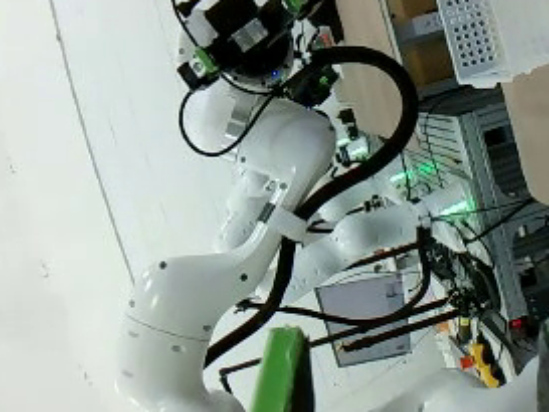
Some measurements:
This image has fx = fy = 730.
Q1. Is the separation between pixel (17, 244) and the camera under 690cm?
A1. yes

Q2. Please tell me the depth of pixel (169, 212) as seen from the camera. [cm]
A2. Pixel (169, 212) sits about 422.8cm away.

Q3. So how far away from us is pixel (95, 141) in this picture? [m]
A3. The camera is 4.142m from pixel (95, 141).

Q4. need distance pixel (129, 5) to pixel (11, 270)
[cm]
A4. Around 168.6cm.

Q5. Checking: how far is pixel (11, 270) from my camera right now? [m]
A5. I'd say 4.146m.

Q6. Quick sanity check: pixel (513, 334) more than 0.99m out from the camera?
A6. yes

